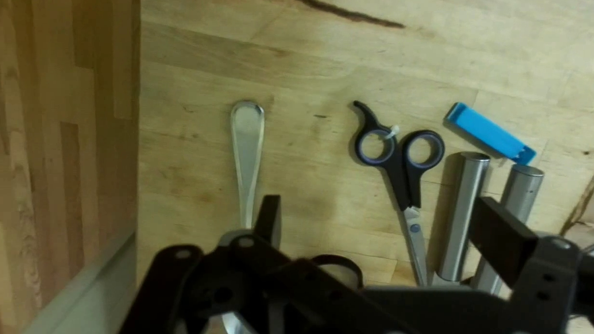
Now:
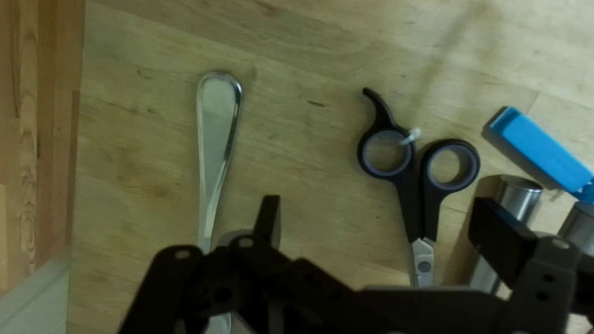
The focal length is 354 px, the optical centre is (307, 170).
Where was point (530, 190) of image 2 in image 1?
[481, 160]
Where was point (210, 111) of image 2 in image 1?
[242, 131]
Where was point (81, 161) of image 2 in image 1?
[141, 181]
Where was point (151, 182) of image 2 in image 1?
[198, 190]
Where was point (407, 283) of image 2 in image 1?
[403, 243]
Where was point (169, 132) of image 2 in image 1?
[210, 151]
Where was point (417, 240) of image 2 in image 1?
[407, 208]
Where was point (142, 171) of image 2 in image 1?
[190, 183]
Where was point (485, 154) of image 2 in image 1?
[447, 138]
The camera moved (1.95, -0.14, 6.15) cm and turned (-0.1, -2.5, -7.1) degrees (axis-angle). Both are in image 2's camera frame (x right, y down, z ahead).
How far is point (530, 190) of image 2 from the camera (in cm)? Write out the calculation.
Match in image 1: (481, 160)
Lens distortion: small
With the camera's turn undone = (481, 160) rotated by (0.1, 2.5, 7.1) degrees = (501, 182)
Disparity in x = 501 - 530 = -29 px
Pixels from centre = 501 - 307 = 194 px
Depth = (focal length * move right - pixels from centre * move ahead) / disparity = (354 * 1.95 - 194 * 6.15) / (-29) = (690.3 - 1193.1) / (-29) = -502.8 / (-29) = 17.3 cm
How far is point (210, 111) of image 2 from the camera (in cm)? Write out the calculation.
Match in image 1: (242, 131)
Lens distortion: small
With the camera's turn undone = (242, 131) rotated by (0.1, 2.5, 7.1) degrees = (263, 124)
Disparity in x = 263 - 210 = 53 px
Pixels from centre = 263 - 307 = -44 px
Depth = (focal length * move right - pixels from centre * move ahead) / disparity = (354 * 1.95 - (-44) * 6.15) / 53 = (690.3 - (-270.6)) / 53 = 960.9 / 53 = 18.1 cm
